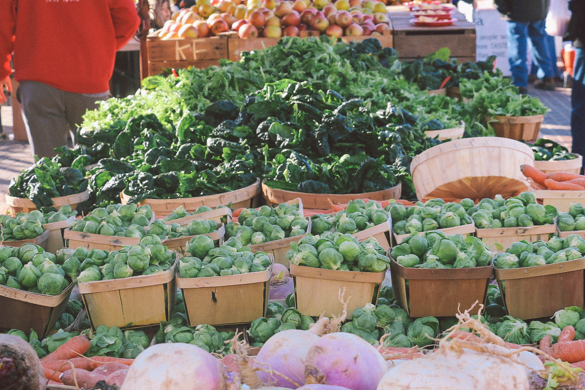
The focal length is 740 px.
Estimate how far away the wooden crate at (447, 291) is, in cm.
269.3
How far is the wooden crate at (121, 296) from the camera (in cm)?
272.5
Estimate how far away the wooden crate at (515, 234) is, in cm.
318.2
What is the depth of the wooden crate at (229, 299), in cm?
272.7
